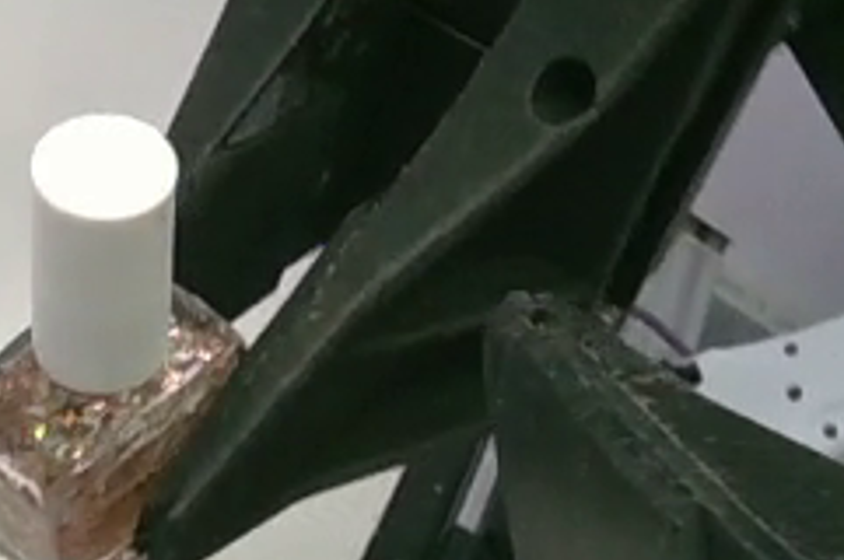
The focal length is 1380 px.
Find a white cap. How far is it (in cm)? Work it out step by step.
Position in the image: (103, 169)
Opposite edges: (33, 255), (169, 255)
Span in the image = 169 - 33 = 136 px
Real span: about 1.5 cm
Depth = focal length * real span / span in the image = 1380 * 1.5 / 136 = 15.2 cm
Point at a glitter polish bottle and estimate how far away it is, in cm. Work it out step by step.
Position in the image: (71, 418)
Opposite edges: (14, 339), (212, 399)
Span in the image = sqrt((212 - 14)^2 + (399 - 339)^2) = 207 px
Real span: about 2.6 cm
Depth = focal length * real span / span in the image = 1380 * 2.6 / 207 = 17.3 cm
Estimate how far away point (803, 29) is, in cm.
29.5
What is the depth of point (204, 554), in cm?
18.2
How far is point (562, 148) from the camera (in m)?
0.178
